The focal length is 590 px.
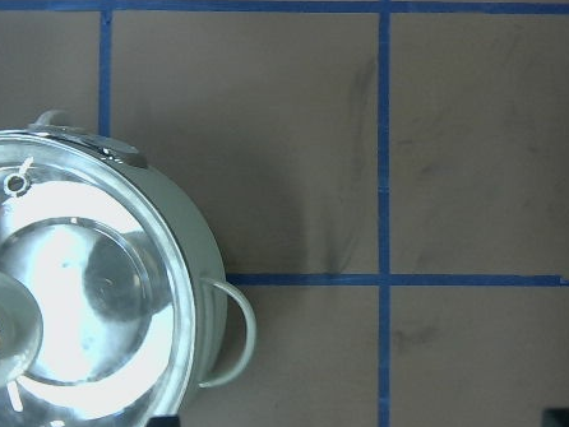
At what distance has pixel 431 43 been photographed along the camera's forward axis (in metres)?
0.51

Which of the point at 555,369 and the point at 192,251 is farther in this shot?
the point at 555,369

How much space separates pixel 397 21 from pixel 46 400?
1.345ft

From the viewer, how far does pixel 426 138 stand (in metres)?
0.51

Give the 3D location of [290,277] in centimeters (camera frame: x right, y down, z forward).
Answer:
(0.5, 5.5, 51.3)

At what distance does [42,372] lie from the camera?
1.419ft

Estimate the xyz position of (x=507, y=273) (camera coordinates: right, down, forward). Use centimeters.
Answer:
(19.4, 5.2, 50.5)

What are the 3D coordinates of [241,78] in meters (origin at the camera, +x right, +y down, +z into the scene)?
(-0.037, -0.118, 0.514)

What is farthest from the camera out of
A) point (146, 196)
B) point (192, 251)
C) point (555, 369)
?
point (555, 369)

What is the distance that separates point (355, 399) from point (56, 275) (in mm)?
264

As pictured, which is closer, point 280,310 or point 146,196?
point 146,196

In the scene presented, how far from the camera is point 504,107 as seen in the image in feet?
1.66

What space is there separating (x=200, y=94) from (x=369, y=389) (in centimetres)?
29.5

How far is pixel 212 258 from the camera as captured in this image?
0.46 meters

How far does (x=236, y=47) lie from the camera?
0.51 metres

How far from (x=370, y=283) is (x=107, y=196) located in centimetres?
22.9

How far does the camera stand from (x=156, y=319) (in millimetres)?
408

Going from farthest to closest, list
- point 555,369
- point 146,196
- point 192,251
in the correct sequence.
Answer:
1. point 555,369
2. point 192,251
3. point 146,196

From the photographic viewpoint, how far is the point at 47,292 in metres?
0.44

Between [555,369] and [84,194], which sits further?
[555,369]

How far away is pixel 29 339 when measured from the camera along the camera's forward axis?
358 mm

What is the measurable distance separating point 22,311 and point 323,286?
0.24 metres

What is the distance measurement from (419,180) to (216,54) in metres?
0.21
